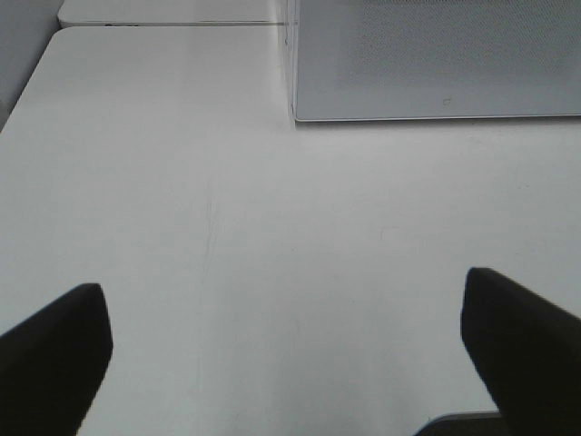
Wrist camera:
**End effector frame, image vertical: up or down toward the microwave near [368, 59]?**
Up.

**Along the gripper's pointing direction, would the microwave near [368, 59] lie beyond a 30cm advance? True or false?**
True.

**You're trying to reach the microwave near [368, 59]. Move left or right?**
Right.

